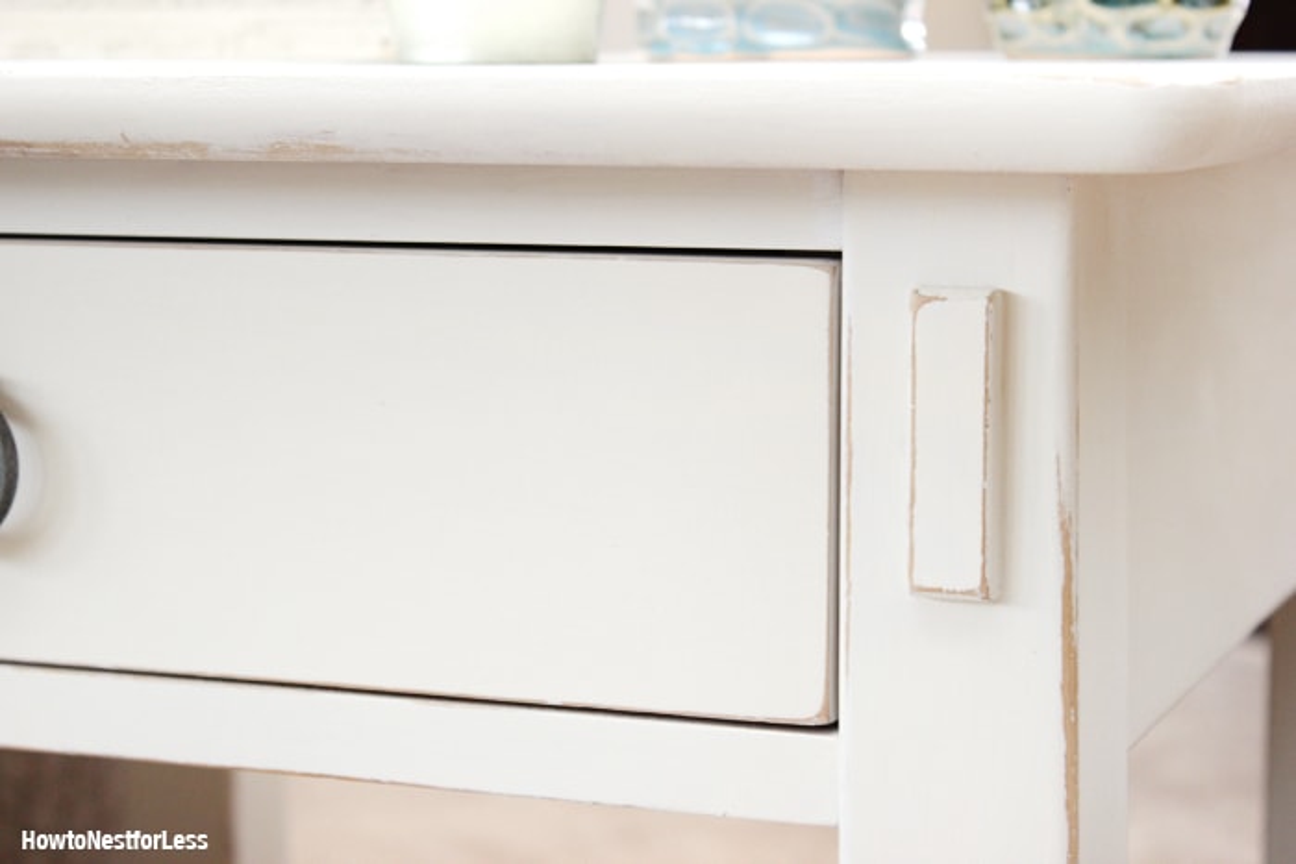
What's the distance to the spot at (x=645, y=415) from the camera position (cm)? 64.4 centimetres
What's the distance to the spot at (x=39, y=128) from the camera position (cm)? 65.9 centimetres
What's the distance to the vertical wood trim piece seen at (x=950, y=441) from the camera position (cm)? 60.9 centimetres
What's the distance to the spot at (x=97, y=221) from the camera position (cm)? 69.8 centimetres
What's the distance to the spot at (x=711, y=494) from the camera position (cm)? 64.1 centimetres
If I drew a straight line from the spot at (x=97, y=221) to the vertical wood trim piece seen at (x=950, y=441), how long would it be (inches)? 9.8 inches
